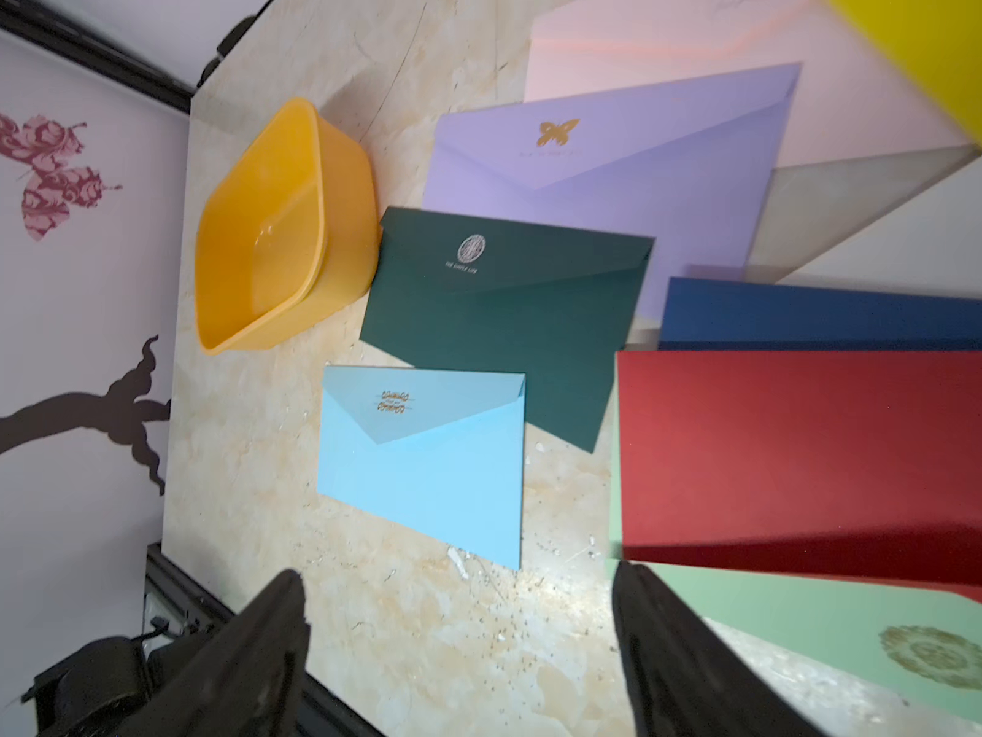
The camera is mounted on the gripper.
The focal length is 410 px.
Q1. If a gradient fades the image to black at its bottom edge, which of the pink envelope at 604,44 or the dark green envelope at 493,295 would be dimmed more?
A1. the dark green envelope

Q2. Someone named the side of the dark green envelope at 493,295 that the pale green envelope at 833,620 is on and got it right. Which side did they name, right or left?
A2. right

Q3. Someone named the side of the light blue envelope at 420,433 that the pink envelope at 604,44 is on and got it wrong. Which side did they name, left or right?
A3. left

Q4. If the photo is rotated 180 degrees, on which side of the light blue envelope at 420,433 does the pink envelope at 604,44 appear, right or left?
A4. left

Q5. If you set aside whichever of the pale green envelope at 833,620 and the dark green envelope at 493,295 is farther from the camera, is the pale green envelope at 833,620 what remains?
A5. yes

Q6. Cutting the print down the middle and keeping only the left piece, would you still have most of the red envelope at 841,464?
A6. no

